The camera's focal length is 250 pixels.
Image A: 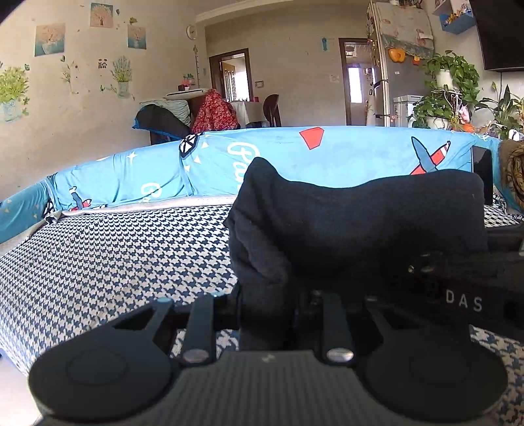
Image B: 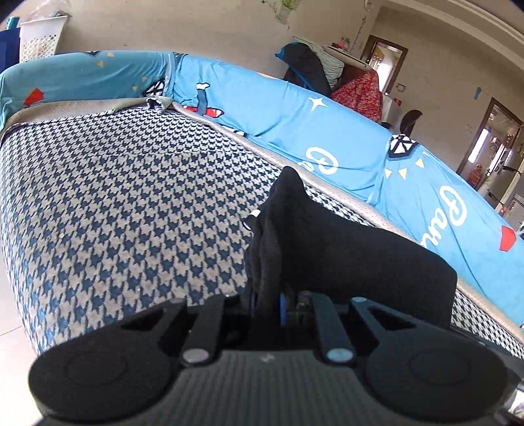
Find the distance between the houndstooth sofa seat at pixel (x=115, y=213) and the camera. Roughly 27.1 cm.
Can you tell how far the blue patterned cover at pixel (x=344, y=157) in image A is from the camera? 56.5 cm from the camera.
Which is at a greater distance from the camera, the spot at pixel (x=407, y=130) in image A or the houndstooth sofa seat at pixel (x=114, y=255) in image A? The spot at pixel (x=407, y=130) in image A, it's more distant.
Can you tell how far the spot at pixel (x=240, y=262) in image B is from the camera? 29.0 cm from the camera.
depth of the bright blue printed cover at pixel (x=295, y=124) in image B That's 52.1 cm.
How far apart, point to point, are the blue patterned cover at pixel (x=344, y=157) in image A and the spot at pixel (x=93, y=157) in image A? Looks like 206.2 cm.
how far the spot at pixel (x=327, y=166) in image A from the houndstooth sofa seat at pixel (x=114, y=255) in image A 53.3 cm
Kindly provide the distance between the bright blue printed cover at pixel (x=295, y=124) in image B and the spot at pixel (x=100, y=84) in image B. It comes to 54.8 cm.
